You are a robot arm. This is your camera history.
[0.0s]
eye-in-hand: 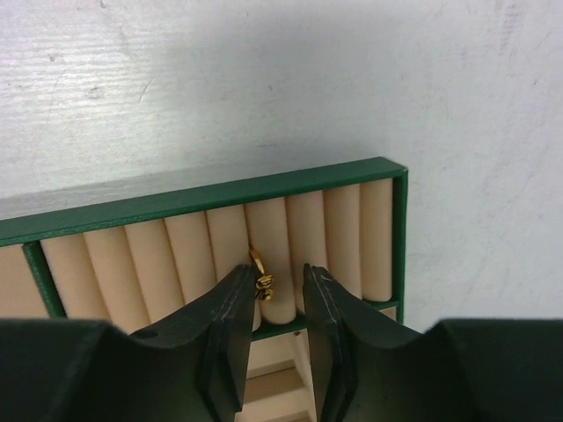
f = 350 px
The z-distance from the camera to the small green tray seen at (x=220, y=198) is 13.5 cm.
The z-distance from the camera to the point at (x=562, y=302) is 22.7 cm.
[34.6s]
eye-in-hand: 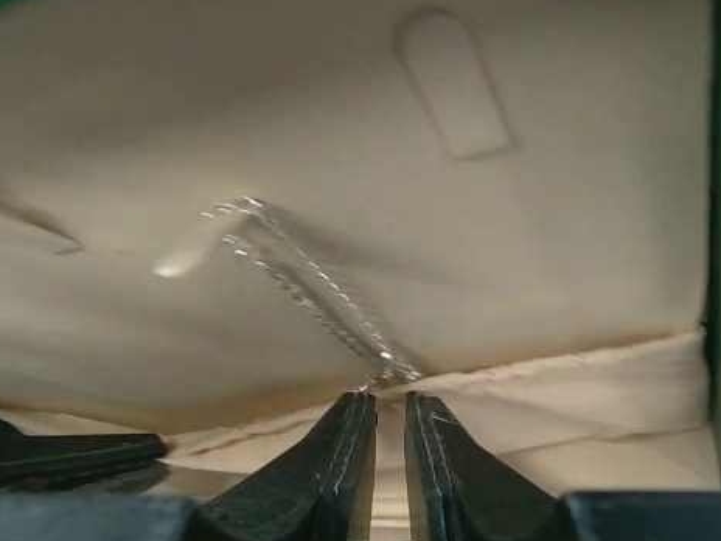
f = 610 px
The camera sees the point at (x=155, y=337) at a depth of 14.6 cm.
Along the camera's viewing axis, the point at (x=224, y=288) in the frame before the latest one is 10.2 cm out.
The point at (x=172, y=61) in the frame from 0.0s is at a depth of 13.1 cm.
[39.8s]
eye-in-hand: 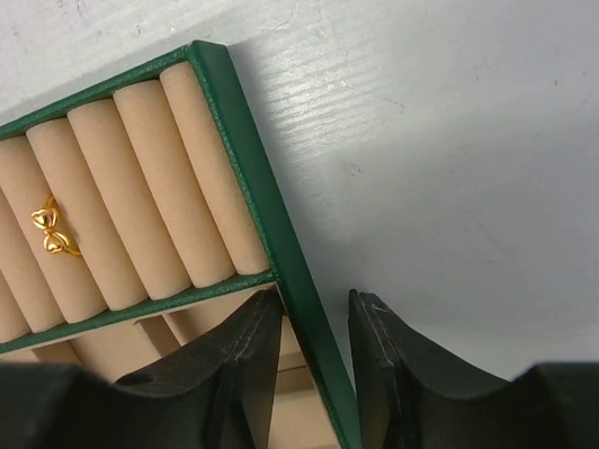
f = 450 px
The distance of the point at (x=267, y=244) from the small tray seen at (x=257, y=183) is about 1.8 cm.
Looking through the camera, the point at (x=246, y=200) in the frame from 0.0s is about 13.4 cm away.
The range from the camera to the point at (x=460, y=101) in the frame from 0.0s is 16.2 cm.
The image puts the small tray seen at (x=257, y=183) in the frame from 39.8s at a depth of 12.9 cm.
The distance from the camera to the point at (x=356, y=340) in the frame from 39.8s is 12.9 cm.
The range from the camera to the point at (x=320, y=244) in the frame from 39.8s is 14.4 cm.
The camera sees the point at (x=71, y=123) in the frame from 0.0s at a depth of 13.1 cm.
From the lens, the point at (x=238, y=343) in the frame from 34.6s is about 14.5 cm away.
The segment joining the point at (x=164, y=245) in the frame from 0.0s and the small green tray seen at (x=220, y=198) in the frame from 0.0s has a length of 2.9 cm.
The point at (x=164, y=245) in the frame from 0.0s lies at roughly 13.6 cm from the camera.
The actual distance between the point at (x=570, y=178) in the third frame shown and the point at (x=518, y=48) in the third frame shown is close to 3.9 cm.
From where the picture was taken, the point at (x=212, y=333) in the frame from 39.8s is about 10.0 cm away.
